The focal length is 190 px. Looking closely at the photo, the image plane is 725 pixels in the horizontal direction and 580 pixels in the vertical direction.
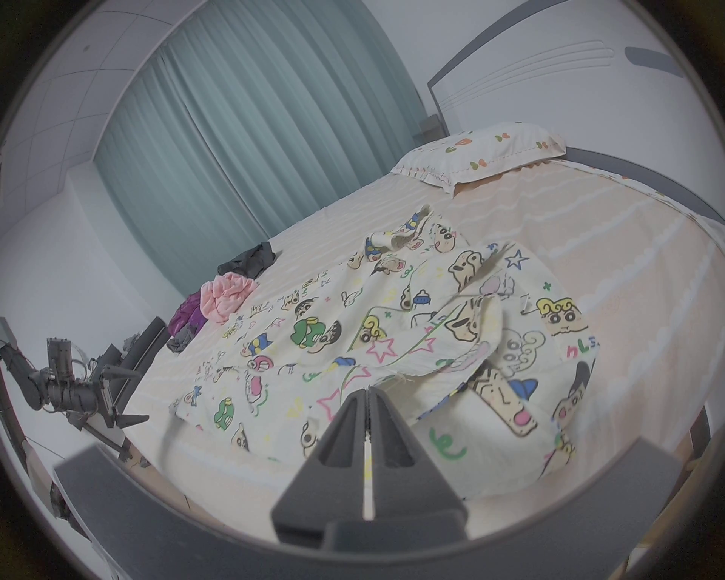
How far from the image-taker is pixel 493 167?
14.67 inches

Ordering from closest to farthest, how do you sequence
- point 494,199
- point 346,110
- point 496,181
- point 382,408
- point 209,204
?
point 382,408, point 494,199, point 496,181, point 346,110, point 209,204

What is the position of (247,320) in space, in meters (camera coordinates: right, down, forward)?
(-0.268, 0.070, 0.413)

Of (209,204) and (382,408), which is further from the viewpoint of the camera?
(209,204)

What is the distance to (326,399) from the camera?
0.438ft

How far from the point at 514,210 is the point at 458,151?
26.1cm

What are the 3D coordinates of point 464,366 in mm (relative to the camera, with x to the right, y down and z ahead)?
(66, 49, 114)

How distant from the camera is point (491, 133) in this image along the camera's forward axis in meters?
0.373

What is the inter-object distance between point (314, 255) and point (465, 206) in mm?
388

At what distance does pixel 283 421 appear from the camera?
15.8 cm

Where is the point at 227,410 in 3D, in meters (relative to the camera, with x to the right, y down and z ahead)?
(-0.178, 0.158, 0.201)

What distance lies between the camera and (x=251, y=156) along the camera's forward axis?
4.092 ft

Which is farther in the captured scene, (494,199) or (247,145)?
(247,145)

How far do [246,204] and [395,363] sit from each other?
1875 mm

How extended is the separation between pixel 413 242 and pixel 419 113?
1557 millimetres

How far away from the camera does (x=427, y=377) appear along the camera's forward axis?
4.55 inches

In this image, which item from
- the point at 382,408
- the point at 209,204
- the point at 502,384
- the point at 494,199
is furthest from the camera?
the point at 209,204

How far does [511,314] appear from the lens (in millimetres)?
145

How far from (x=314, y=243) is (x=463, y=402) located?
61.1 cm

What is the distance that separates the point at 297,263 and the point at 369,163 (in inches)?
48.75

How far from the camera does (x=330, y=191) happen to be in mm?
1466

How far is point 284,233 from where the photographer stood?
1.239 m
